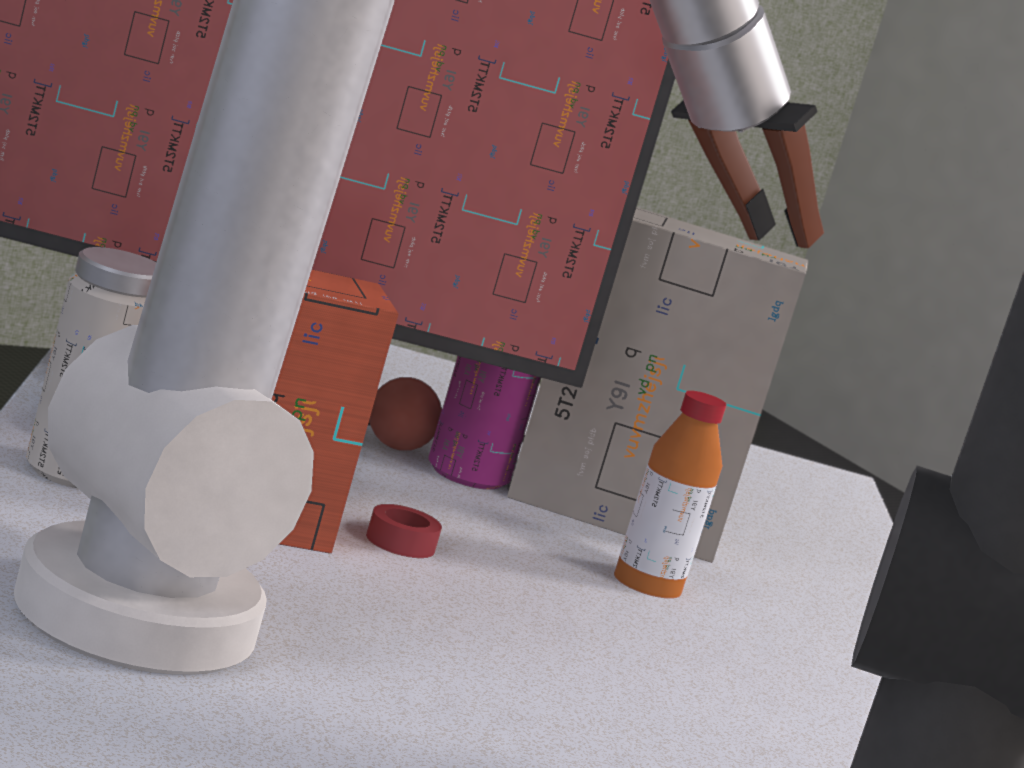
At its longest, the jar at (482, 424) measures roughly 0.09 m.
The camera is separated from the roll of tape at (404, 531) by 1.64 m.
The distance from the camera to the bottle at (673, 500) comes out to 1.69 m.
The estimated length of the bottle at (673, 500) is 0.15 m.
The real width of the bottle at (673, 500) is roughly 0.05 m.
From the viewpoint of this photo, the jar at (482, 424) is 1.81 m away.
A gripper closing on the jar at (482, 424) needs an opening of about 0.06 m.
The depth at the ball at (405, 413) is 1.84 m.
